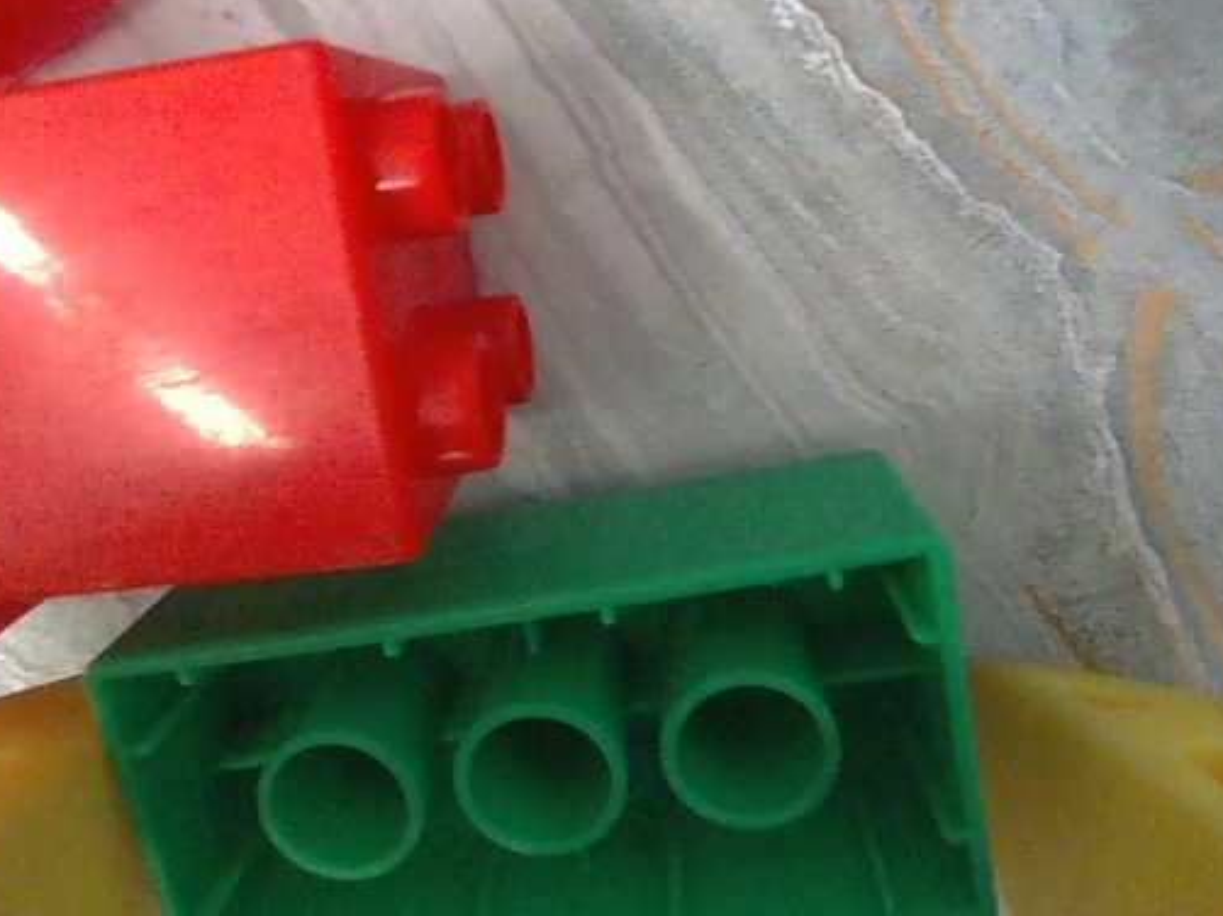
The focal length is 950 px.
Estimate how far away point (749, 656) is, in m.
0.067
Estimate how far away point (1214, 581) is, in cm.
8.8
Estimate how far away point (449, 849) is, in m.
0.079
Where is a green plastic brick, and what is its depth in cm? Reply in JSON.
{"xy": [678, 697], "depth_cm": 6.7}
